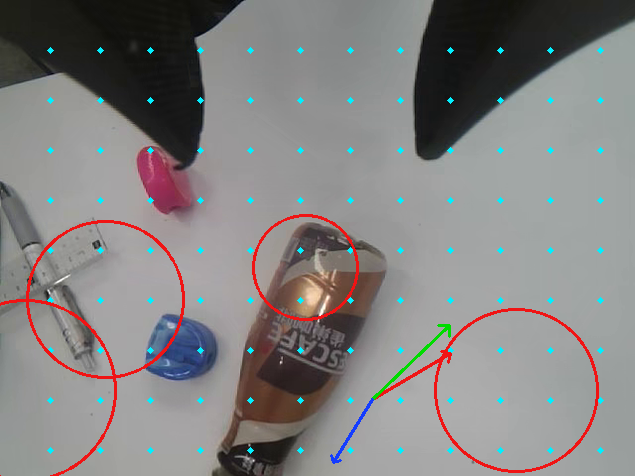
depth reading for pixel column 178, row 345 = 29.5 centimetres
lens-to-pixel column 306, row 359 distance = 24.6 centimetres
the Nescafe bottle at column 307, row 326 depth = 24.7 centimetres
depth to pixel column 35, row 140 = 35.1 centimetres
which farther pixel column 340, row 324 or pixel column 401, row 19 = pixel column 401, row 19
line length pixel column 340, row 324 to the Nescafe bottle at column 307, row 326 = 1.8 centimetres
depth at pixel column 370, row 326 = 29.8 centimetres
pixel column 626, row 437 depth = 27.0 centimetres
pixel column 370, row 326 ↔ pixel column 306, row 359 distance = 6.6 centimetres
